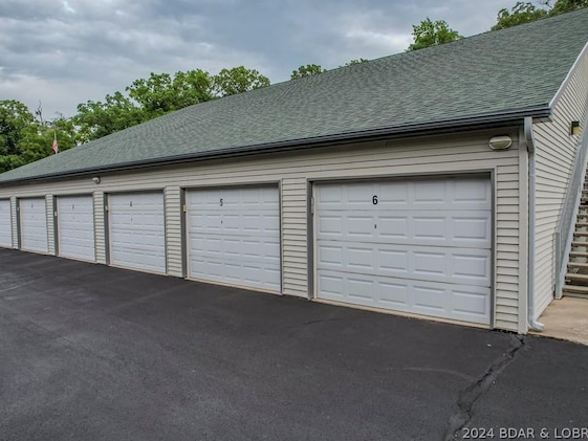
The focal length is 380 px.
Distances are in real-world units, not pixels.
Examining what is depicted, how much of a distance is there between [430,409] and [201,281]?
627 cm

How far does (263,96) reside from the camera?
11.5 meters

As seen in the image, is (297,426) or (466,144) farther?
(466,144)

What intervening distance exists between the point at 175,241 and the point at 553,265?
758 cm

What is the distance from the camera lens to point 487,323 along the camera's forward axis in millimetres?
5109

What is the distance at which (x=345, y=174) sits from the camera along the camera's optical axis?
6251 millimetres

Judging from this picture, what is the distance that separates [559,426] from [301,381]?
2.10m

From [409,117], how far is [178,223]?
18.8 feet

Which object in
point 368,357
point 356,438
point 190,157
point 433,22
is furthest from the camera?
point 433,22

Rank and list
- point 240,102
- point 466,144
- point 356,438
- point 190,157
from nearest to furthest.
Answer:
point 356,438 → point 466,144 → point 190,157 → point 240,102

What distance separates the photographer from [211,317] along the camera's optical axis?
5912 mm

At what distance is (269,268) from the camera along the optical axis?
24.4 ft

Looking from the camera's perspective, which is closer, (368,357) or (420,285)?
(368,357)

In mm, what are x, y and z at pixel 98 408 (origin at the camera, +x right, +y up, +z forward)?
(-1729, -1654, 3306)

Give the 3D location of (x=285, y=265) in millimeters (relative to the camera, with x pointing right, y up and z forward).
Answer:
(-160, -846, 7085)

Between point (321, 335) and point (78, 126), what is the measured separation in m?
40.2

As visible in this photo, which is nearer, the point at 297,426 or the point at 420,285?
the point at 297,426

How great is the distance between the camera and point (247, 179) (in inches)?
299

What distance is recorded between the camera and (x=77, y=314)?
6267mm

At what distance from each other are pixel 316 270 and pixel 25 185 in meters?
13.5

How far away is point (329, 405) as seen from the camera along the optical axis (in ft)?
10.7

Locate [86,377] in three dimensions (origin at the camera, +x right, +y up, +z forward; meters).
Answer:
(-2.18, -1.65, 3.93)

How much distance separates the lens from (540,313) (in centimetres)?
532
